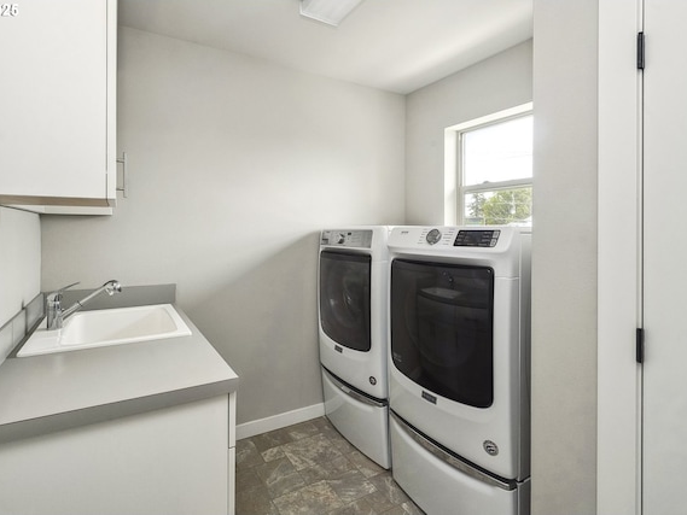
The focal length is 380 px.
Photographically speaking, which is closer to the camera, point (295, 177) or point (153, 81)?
point (153, 81)

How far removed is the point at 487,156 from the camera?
8.88 ft

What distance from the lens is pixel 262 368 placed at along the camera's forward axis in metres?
2.60

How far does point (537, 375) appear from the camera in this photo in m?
1.25

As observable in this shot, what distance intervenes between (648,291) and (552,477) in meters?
0.68

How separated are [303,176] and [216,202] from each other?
0.64 meters

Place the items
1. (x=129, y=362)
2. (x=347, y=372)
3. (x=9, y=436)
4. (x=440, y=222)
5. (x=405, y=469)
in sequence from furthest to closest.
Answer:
1. (x=440, y=222)
2. (x=347, y=372)
3. (x=405, y=469)
4. (x=129, y=362)
5. (x=9, y=436)

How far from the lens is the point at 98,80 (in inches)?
38.2

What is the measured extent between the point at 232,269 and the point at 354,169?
1.21 m

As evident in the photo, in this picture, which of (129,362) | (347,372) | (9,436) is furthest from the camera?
(347,372)

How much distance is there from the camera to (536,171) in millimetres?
1220

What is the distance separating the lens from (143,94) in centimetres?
219

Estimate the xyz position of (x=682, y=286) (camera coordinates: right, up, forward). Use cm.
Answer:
(82, -7, 90)

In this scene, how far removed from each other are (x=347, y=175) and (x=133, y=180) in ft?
4.73

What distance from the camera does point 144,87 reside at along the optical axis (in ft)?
7.18

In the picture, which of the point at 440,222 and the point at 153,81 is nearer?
the point at 153,81

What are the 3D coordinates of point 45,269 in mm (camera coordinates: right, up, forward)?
(-1544, -63, 1988)

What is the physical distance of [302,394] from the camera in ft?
9.02

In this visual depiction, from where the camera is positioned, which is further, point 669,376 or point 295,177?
point 295,177

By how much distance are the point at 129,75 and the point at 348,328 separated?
192cm

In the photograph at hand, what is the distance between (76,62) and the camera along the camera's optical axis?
939mm

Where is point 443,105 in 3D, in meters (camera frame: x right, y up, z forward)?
(0.76, 1.15, 2.83)

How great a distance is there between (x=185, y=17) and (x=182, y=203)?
1.01 metres
